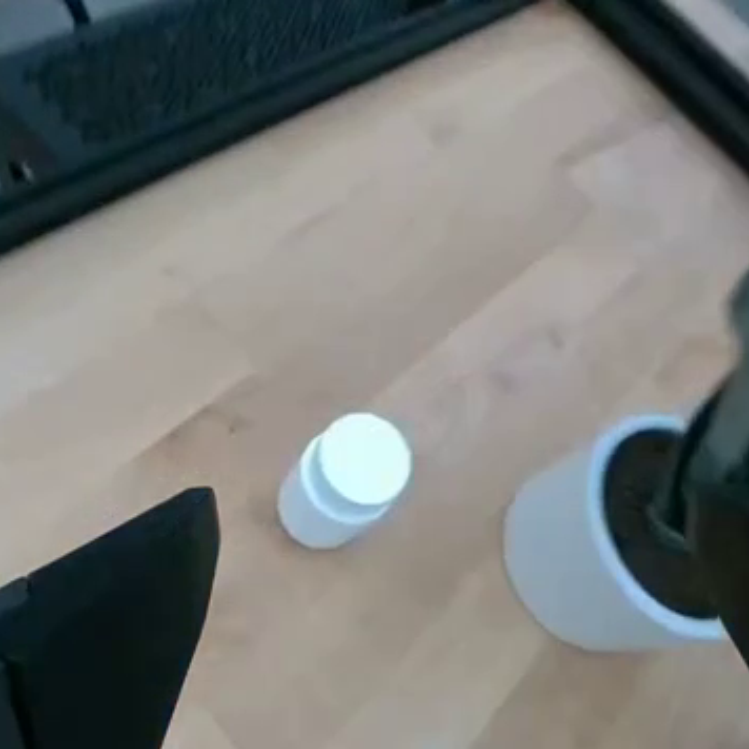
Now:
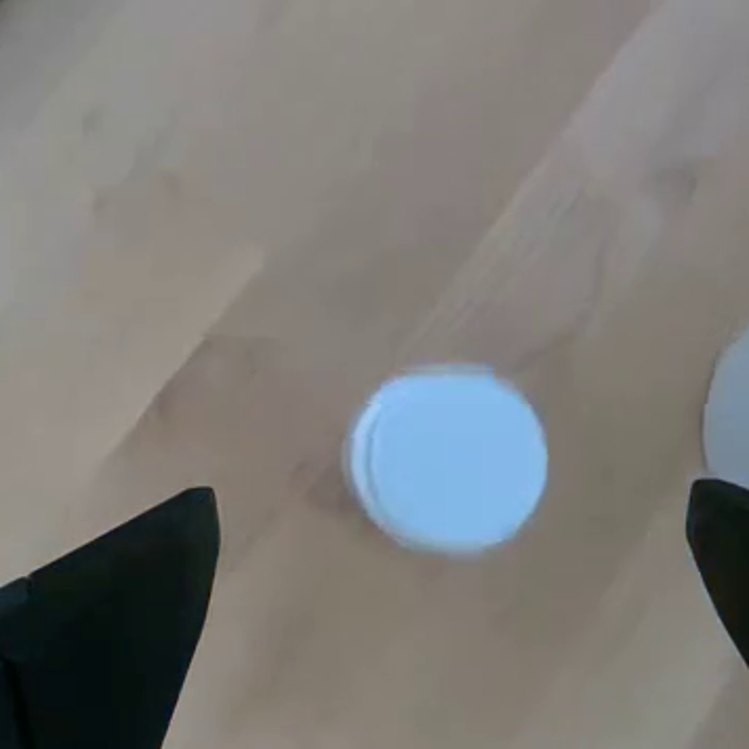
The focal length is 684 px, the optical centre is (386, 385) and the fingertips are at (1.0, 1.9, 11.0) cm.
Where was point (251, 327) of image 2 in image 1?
[236, 406]
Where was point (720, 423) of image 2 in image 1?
[513, 530]
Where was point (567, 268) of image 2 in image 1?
[434, 416]
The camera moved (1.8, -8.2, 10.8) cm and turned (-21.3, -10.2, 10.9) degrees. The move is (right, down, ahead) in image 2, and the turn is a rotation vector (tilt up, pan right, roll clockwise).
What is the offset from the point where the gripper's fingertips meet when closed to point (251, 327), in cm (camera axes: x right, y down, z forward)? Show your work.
Match in image 1: (236, 406)
Lens distortion: small
With the camera's turn undone = (236, 406) rotated by (21.3, 10.2, -10.9) degrees = (338, 164)
Shift in y = 164 - 327 = -163 px
Pixels from centre = 164 - 385 = -221 px
Depth = (focal length * move down - pixels from centre * move ahead) / shift = (684 * (-8.2) - (-221) * 10.8) / (-163) = (-5608.8 - (-2386.8)) / (-163) = -3222 / (-163) = 19.8 cm
Right of the camera = (x - centre x) * depth / focal length = (251 - 386) * 19.8 / 684 = -3.9 cm
Down from the camera = (y - centre y) * depth / focal length = (327 - 385) * 19.8 / 684 = -1.7 cm
From the fingertips = (right, down, depth) - fingertips = (-3.9, -1.7, 19.8) - (1.0, 1.9, 11.0) = (-4.9, -3.6, 8.8) cm
If I closed now, would that point be between the fingertips? no
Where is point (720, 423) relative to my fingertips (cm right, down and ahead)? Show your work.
Match in image 1: (513, 530)
Lens distortion: small
With the camera's turn undone = (513, 530) rotated by (21.3, 10.2, -10.9) degrees = (647, 234)
Shift in y = 234 - 423 = -189 px
Pixels from centre = 234 - 385 = -151 px
Depth = (focal length * move down - pixels from centre * move ahead) / shift = (684 * (-8.2) - (-151) * 10.8) / (-189) = (-5608.8 - (-1630.8)) / (-189) = -3978 / (-189) = 21.0 cm
Right of the camera = (x - centre x) * depth / focal length = (720 - 386) * 21.0 / 684 = 10.3 cm
Down from the camera = (y - centre y) * depth / focal length = (423 - 385) * 21.0 / 684 = 1.2 cm
From the fingertips = (right, down, depth) - fingertips = (10.3, 1.2, 21.0) - (1.0, 1.9, 11.0) = (9.3, -0.7, 10.0) cm
If I closed now, would that point be between the fingertips? no
